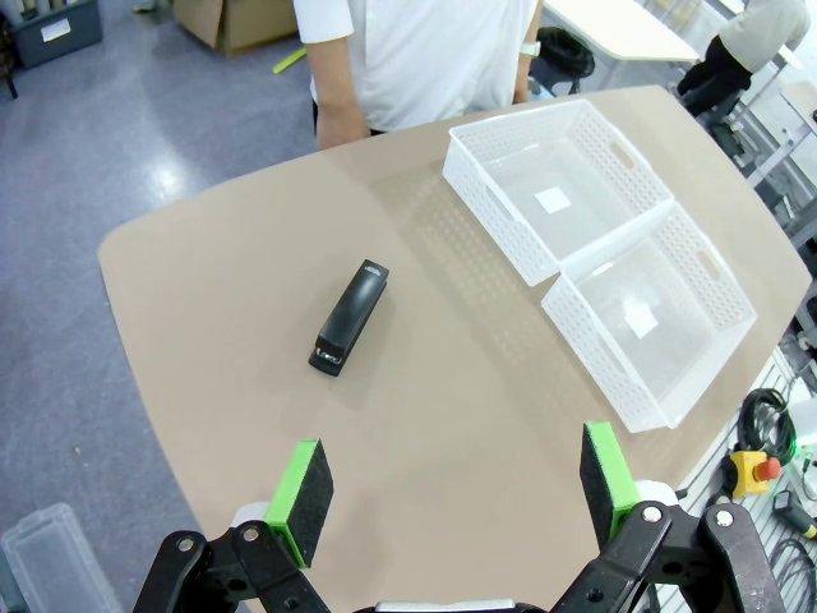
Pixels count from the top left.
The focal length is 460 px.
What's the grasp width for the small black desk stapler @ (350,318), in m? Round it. 0.03 metres
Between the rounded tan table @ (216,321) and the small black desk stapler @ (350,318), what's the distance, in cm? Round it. That's roughly 14 centimetres.
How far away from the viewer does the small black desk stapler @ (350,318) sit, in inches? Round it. Maybe 17 inches.
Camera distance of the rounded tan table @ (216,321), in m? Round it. It's roughly 0.44 metres from the lens.
